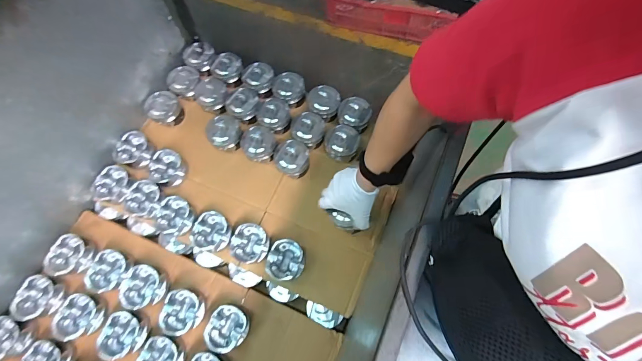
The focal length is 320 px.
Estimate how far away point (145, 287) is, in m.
0.68
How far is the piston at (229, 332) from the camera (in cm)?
67.2
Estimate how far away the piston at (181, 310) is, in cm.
67.8
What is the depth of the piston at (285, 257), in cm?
71.5
